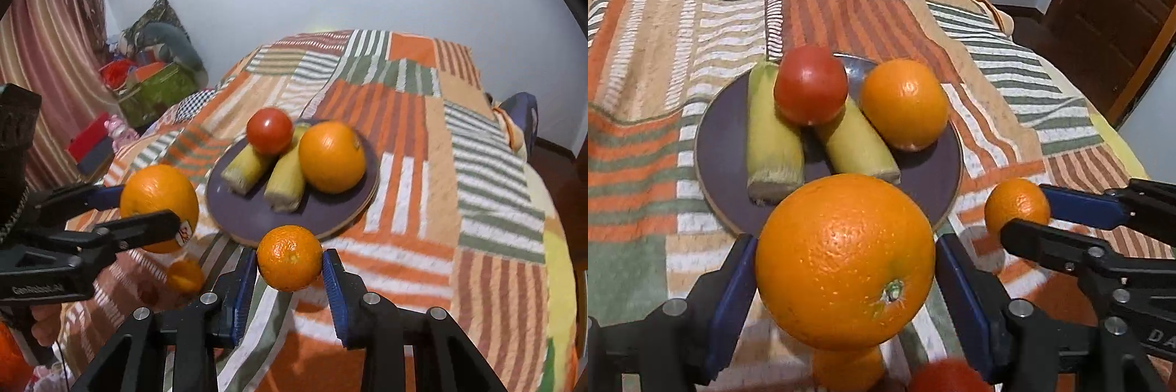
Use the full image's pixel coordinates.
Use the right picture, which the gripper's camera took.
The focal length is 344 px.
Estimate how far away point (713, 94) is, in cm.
27.0
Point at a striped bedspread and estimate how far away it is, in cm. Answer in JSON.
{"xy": [626, 60], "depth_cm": 26.7}
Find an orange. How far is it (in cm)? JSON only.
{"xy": [905, 103], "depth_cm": 22.3}
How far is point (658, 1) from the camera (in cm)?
33.4
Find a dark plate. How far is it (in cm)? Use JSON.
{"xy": [724, 138], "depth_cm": 23.6}
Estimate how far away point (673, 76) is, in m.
0.296
